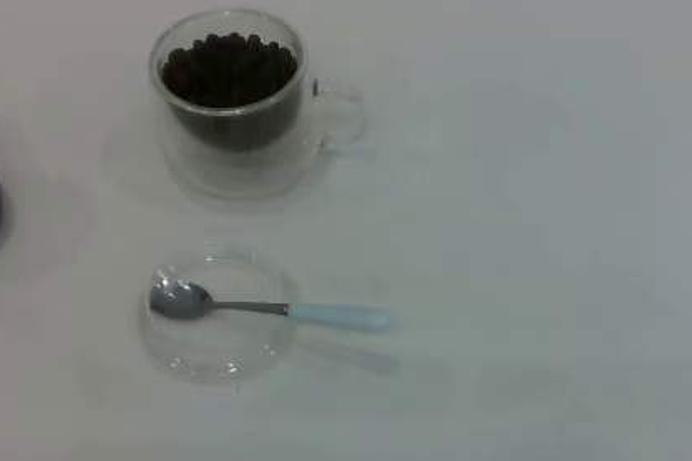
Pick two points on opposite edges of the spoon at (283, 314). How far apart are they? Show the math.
True span: about 13.2 cm
Edge pixels: (149, 295), (384, 329)
Apparent span = sqrt((384 - 149)^2 + (329 - 295)^2) = 237 px
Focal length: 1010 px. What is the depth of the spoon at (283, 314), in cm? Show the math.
Distance = focal length * true span / apparent span = 1010 * 13.2 / 237 = 56.3 cm
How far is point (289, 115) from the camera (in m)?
0.584
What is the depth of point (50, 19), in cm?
69.5
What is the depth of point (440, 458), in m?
0.522
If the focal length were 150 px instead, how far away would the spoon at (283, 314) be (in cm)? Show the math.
Distance = focal length * true span / apparent span = 150 * 13.2 / 237 = 8.4 cm
